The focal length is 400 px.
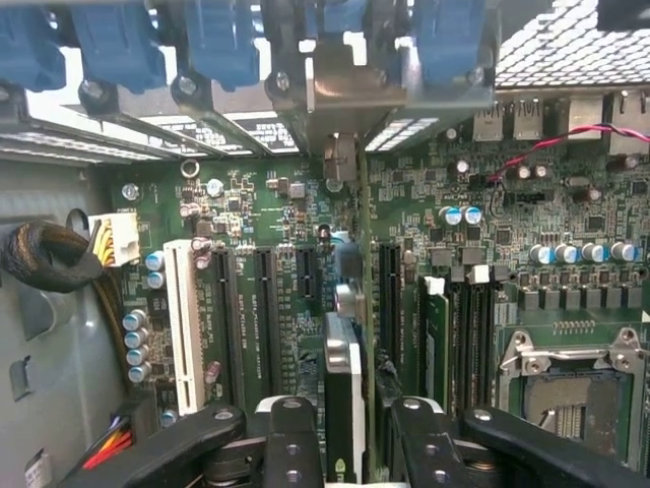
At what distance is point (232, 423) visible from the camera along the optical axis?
3.65 inches

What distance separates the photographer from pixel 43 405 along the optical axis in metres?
0.157

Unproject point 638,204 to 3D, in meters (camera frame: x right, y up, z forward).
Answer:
(0.156, 0.022, 0.196)

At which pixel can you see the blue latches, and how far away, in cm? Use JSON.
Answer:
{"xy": [218, 40], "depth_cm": 7.0}

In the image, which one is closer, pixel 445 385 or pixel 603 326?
pixel 445 385

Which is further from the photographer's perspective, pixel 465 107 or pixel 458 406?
pixel 458 406

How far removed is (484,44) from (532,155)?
127mm

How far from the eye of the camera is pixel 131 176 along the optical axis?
19.5 cm

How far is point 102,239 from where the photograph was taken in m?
0.172

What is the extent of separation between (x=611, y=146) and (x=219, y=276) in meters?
0.182

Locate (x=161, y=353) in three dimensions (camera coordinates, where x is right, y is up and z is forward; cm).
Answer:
(-8.4, -5.4, 20.6)

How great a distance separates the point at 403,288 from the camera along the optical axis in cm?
20.2

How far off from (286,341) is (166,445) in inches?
4.85

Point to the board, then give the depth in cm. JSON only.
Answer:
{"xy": [255, 193], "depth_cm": 19.7}

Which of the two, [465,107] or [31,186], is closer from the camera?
[465,107]

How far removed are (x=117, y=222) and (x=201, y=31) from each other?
135 mm

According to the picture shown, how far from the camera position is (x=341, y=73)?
0.085 meters

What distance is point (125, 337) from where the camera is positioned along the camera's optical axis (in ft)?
0.666

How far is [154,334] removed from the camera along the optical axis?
0.204 meters

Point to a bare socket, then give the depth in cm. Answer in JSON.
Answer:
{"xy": [570, 385], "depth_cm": 20.7}

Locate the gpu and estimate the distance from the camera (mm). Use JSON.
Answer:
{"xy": [343, 371], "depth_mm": 128}
